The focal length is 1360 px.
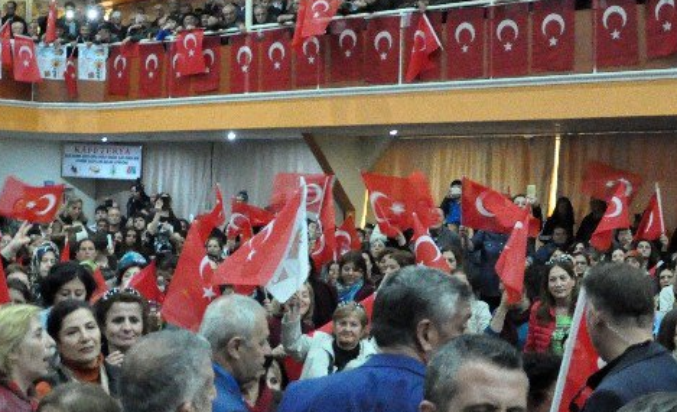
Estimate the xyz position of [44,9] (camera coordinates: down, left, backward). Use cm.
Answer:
(-451, 674, -3079)

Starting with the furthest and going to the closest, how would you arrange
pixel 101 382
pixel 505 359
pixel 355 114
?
1. pixel 355 114
2. pixel 101 382
3. pixel 505 359

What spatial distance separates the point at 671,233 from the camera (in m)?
19.7

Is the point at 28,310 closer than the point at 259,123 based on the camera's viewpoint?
Yes

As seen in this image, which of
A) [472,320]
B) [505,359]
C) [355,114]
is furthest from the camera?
[355,114]

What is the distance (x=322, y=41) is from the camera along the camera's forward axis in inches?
817

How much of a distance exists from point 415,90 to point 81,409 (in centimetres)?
1606

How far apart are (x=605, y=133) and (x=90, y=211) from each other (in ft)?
40.2

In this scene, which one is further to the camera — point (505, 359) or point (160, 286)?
point (160, 286)

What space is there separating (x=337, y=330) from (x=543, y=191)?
14.3 metres

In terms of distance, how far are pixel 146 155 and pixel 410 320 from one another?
2530 cm

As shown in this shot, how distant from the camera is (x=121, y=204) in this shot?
28.9 meters

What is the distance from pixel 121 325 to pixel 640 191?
1577cm

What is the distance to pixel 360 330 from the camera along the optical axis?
8.67 metres

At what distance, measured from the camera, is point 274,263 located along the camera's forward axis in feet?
26.2

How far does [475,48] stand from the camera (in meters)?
18.9

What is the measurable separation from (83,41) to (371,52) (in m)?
7.08

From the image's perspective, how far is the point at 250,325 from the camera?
478cm

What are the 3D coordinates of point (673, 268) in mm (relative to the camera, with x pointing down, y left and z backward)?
(683, -3615, -15210)

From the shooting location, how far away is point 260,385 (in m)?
7.19

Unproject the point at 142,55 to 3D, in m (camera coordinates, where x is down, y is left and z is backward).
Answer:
(-2.66, 3.46, -23.87)

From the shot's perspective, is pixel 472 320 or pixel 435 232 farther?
pixel 435 232

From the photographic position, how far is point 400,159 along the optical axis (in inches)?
950
